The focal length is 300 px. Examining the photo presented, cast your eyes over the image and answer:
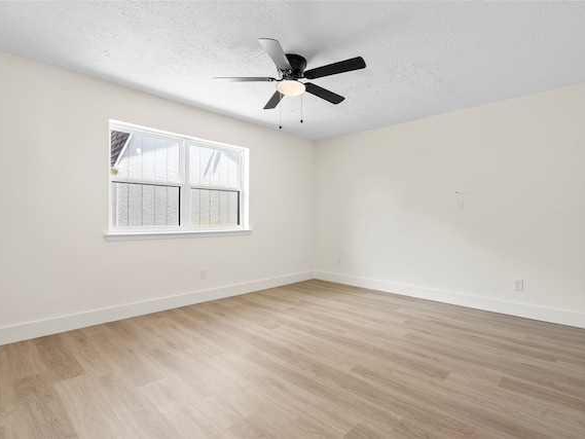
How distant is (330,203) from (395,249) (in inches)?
55.8

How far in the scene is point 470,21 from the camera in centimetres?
204

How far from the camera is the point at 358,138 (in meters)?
4.80

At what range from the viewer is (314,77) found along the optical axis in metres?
2.40

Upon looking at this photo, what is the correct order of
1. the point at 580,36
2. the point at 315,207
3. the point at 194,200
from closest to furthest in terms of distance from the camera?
the point at 580,36
the point at 194,200
the point at 315,207

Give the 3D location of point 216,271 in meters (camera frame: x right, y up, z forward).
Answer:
(-1.03, -0.71, 4.05)

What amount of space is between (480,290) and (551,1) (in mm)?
2896

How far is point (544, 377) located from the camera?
78.7 inches

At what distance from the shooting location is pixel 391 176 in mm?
4399

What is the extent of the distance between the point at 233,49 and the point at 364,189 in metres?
2.95

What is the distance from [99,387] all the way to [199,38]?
257cm

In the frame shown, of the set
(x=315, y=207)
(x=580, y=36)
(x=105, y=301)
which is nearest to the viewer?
(x=580, y=36)

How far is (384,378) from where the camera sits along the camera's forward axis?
201 cm

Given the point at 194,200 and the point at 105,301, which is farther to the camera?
the point at 194,200

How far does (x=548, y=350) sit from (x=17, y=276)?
4.59 metres

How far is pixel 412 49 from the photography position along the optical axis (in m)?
2.41

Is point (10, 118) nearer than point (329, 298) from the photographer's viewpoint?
Yes

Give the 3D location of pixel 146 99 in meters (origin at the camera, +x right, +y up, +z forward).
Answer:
(-1.66, 1.37, 3.41)

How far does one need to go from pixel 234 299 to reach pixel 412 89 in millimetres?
3341

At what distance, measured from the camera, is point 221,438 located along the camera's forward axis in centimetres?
147

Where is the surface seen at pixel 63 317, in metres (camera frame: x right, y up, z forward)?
(-2.17, -0.92, 2.86)

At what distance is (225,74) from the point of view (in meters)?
2.89

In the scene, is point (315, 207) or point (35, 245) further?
point (315, 207)
